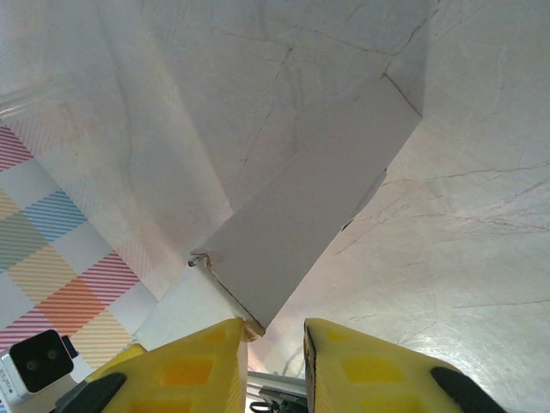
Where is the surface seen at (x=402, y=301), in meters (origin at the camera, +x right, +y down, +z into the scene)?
(0.094, 0.067, 0.240)

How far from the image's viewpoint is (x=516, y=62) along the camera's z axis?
127 millimetres

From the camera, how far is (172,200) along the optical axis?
0.383 m

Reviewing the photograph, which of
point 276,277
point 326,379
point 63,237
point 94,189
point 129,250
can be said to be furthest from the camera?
point 63,237

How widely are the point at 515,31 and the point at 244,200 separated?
0.211 meters

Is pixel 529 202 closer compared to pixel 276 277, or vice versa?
pixel 276 277

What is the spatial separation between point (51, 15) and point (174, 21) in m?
0.181

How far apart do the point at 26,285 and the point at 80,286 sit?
0.092 meters

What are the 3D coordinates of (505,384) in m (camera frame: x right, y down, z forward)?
(0.157, 0.118, 0.223)

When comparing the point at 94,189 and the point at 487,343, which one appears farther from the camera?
the point at 94,189

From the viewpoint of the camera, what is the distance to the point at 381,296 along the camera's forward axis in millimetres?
251

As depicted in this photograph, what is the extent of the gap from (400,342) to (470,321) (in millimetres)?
71

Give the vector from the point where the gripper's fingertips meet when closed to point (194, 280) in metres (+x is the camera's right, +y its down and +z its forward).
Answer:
(-0.023, -0.014, 0.004)

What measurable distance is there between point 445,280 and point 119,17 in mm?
298

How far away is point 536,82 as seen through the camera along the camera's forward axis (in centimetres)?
12.7

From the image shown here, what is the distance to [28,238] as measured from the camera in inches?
26.36

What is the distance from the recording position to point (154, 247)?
1.690 ft

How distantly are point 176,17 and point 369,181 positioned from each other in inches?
7.07

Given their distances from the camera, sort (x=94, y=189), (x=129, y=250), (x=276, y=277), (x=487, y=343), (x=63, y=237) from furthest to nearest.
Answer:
(x=63, y=237) > (x=129, y=250) > (x=94, y=189) > (x=487, y=343) > (x=276, y=277)

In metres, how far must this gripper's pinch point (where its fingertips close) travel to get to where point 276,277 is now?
0.016

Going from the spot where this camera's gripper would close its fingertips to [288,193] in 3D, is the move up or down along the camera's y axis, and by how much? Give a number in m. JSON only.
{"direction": "up", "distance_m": 0.040}

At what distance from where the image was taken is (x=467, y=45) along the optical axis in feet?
0.436

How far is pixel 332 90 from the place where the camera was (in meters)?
0.181

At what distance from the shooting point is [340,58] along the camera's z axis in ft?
0.553

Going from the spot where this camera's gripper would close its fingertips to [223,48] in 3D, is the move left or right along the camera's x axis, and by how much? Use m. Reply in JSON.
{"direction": "left", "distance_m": 0.032}

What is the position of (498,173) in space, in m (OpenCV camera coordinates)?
(0.104, -0.016, 0.153)

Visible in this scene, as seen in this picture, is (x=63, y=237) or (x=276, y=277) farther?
(x=63, y=237)
